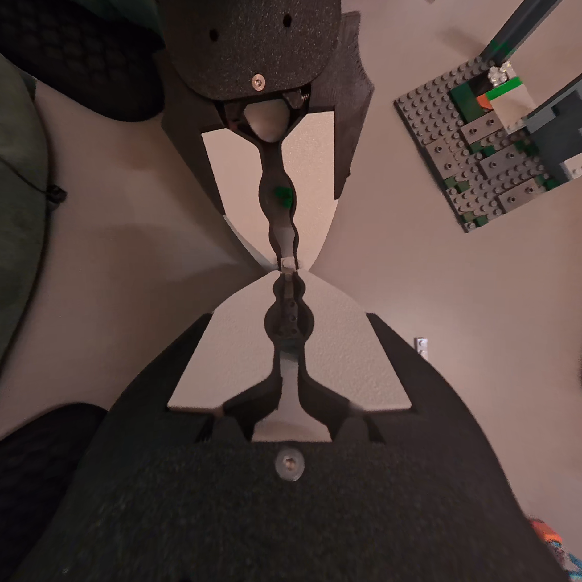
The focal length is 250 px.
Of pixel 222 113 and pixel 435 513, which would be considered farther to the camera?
pixel 222 113

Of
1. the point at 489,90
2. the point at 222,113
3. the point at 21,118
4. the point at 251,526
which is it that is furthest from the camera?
the point at 489,90

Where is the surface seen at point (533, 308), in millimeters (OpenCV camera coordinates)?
(202, 15, 208)

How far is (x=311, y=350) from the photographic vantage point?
0.263 ft

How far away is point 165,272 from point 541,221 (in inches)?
12.63

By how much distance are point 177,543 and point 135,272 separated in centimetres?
21.5

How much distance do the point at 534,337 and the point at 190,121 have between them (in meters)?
0.291

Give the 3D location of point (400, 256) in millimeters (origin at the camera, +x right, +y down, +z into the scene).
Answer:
(93, -30, 211)

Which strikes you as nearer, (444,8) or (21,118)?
(21,118)

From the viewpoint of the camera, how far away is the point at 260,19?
0.097 meters

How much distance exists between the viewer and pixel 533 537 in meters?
0.044

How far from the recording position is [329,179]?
0.424ft

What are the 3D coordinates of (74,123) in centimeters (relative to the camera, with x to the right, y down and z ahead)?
(-18.9, -14.6, 21.5)

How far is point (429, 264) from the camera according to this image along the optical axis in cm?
21.0

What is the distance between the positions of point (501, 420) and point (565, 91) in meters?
0.249

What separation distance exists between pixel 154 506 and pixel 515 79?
0.340 metres

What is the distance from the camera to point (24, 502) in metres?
0.190

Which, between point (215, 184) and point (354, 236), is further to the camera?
point (354, 236)

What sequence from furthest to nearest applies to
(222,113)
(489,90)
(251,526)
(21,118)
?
(489,90) → (21,118) → (222,113) → (251,526)

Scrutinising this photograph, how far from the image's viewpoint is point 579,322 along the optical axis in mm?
207

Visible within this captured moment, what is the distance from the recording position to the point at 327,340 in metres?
0.084

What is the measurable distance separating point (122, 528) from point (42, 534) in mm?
263

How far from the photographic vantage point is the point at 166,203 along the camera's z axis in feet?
0.700
